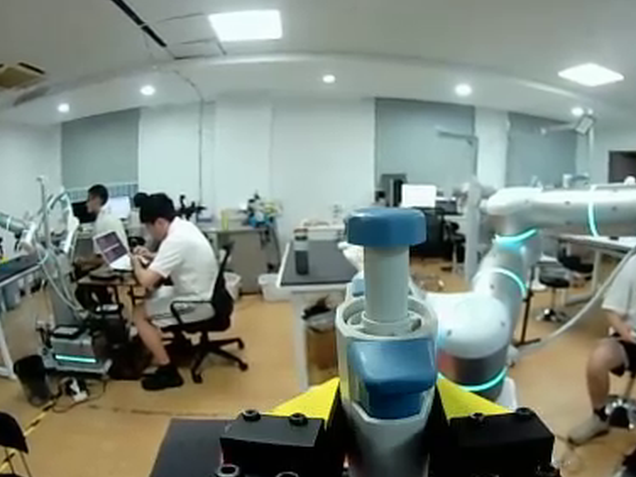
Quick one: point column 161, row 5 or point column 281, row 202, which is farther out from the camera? point column 281, row 202
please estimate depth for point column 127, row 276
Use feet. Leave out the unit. 6.8
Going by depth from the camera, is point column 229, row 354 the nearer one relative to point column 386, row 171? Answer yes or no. Yes
